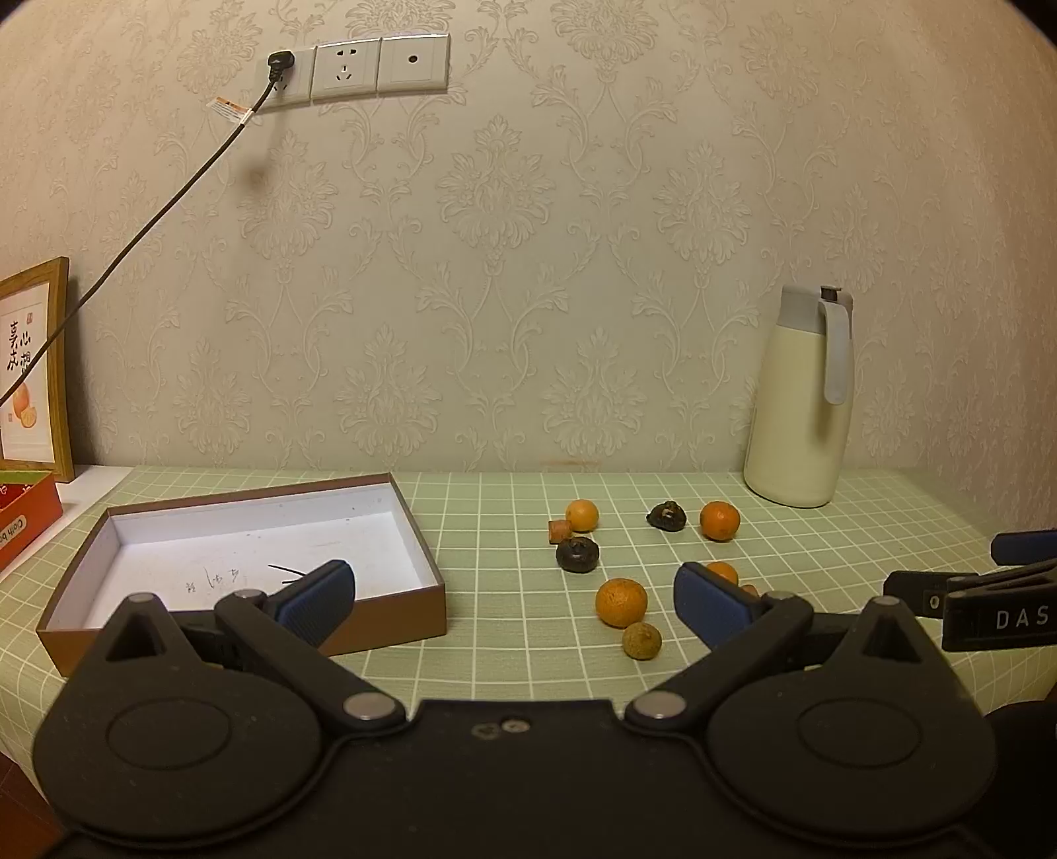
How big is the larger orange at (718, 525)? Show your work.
Actual size ≈ 4.0 cm
Edges: (716, 540), (723, 500)
Apparent size = sqrt((723 - 716)^2 + (540 - 500)^2) = 41 px
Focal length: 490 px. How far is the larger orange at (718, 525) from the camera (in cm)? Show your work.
Distance = focal length * actual size / apparent size = 490 * 4.0 / 41 = 47.8 cm
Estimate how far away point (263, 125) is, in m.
0.471
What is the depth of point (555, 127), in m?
0.508
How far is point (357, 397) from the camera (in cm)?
60.7
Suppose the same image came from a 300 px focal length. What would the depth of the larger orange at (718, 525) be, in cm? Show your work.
Distance = focal length * actual size / apparent size = 300 * 4.0 / 41 = 29.3 cm
